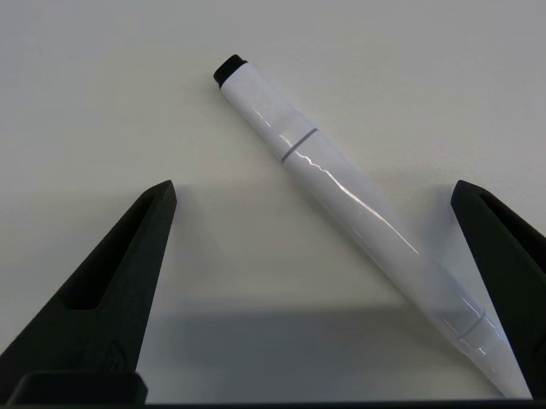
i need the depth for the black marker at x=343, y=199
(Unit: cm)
The depth is 12.1 cm.
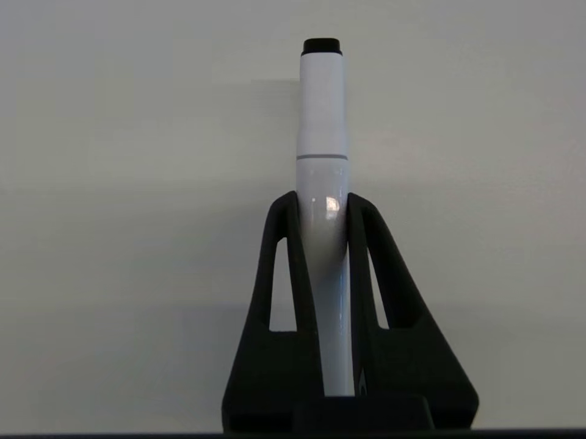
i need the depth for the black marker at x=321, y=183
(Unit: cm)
The depth is 11.4 cm.
